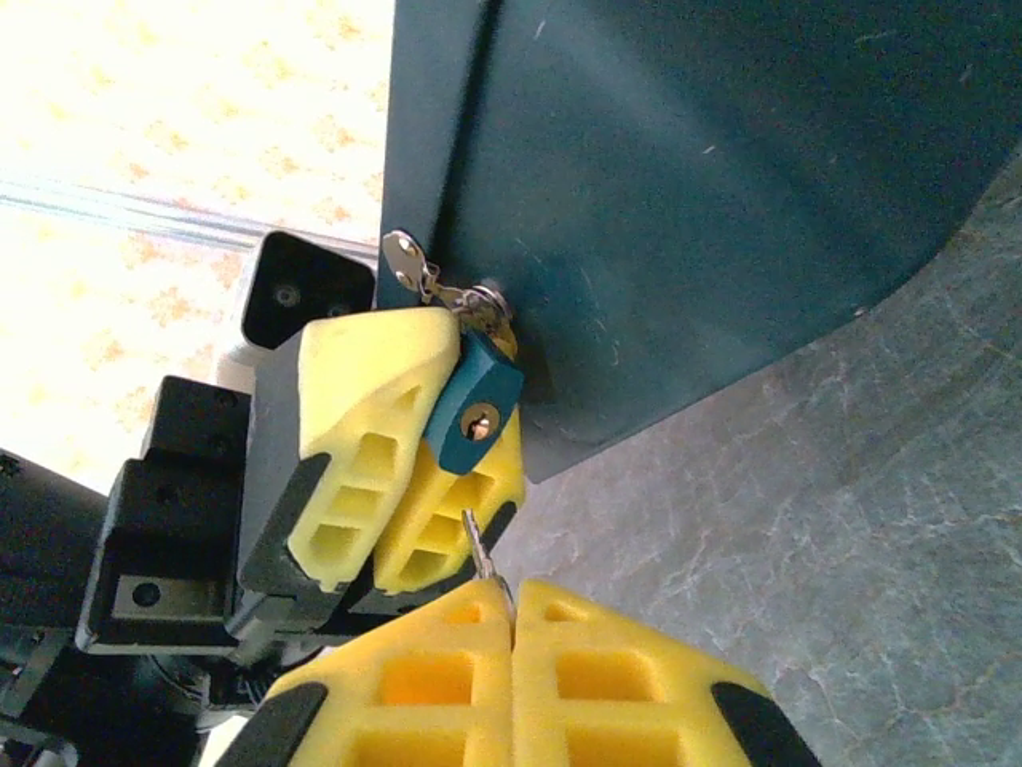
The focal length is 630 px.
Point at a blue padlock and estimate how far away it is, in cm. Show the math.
Pixel: (473, 408)
Edge pixels: (441, 392), (506, 419)
Apparent size = sqrt((506 - 441)**2 + (419 - 392)**2) = 70 px
Physical size ~ 1.4 cm
Depth = focal length * physical size / apparent size = 630 * 1.4 / 70 = 12.6 cm
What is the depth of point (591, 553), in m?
0.35
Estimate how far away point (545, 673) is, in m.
0.07
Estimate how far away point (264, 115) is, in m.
0.67
